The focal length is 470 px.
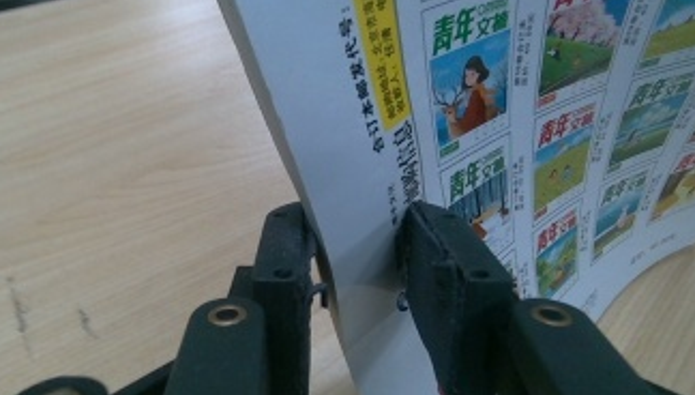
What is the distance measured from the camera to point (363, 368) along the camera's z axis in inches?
4.32

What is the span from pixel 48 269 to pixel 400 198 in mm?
165

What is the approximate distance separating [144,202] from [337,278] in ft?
0.511

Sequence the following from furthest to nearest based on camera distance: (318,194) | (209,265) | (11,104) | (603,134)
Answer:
1. (11,104)
2. (209,265)
3. (603,134)
4. (318,194)

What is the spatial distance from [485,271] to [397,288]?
0.037 meters

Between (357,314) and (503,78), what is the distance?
6.3 centimetres

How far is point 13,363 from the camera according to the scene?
15.8 cm

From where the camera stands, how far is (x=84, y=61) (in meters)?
0.300

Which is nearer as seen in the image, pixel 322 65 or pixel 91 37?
pixel 322 65

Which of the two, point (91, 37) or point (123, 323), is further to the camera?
point (91, 37)

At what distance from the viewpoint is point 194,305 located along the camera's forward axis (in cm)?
18.1

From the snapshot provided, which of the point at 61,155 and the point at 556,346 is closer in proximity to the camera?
the point at 556,346

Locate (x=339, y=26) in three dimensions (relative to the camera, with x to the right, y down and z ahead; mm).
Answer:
(-1, -28, 79)

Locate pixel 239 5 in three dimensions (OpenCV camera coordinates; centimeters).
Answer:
(-1.6, -2.8, 6.8)

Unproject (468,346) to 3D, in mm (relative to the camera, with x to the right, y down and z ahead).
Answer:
(20, 25, 77)

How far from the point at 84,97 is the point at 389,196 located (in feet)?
0.817

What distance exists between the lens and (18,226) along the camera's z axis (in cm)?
20.1

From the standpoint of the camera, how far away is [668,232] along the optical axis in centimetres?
21.8

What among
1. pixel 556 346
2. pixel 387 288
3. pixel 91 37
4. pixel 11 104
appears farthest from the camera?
pixel 91 37

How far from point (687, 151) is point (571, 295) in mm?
78

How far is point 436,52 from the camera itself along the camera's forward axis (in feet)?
0.310

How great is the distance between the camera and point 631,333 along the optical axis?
192mm

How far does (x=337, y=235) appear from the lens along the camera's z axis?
3.63 inches
